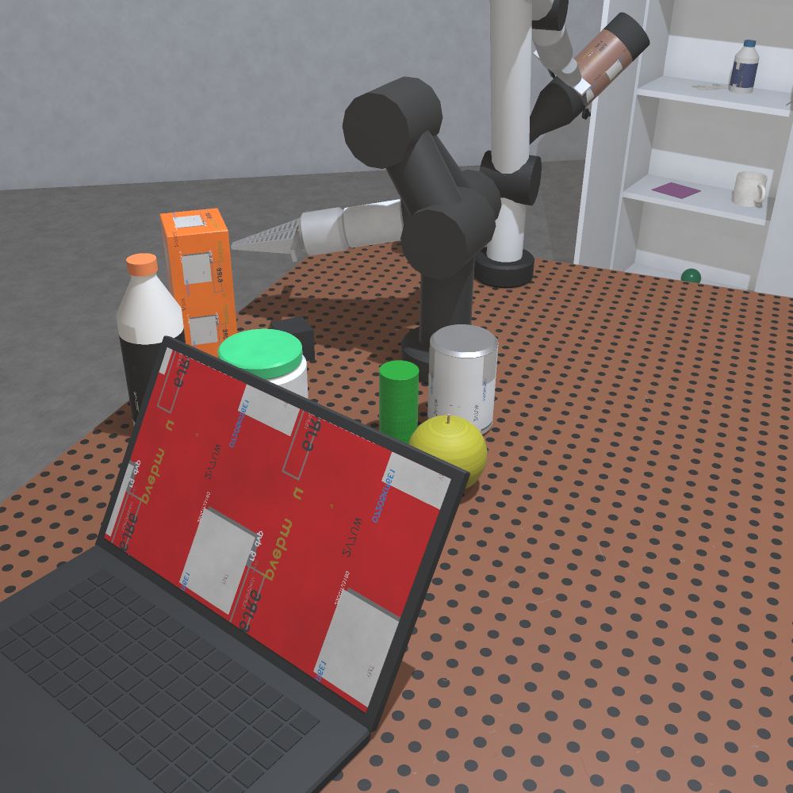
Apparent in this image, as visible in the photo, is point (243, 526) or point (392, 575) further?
point (243, 526)

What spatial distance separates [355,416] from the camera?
1.072 m

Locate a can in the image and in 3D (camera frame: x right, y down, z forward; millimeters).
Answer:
(463, 374), at (71, -23, 986)

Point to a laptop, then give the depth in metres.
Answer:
(225, 598), 0.768 metres

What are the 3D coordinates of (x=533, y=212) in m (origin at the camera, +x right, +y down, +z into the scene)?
(0.508, -0.684, 3.448)

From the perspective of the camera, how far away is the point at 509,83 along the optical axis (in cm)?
121.0

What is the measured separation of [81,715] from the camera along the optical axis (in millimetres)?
690

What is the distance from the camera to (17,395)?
2.295 m

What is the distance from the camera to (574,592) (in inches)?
32.50

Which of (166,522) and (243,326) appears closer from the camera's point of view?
(166,522)

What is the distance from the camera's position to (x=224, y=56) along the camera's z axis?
3517mm

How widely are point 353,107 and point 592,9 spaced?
10.033 ft

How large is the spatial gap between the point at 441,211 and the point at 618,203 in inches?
72.32

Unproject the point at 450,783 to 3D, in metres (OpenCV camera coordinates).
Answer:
(0.038, 0.274, 0.658)

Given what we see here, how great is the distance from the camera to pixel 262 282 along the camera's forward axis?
9.462 feet

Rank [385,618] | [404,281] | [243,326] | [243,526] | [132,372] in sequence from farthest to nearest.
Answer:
[404,281] > [243,326] > [132,372] > [243,526] > [385,618]

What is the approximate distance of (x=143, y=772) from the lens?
0.648 meters

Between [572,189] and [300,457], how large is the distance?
10.326 ft

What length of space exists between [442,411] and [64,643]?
1.490 feet
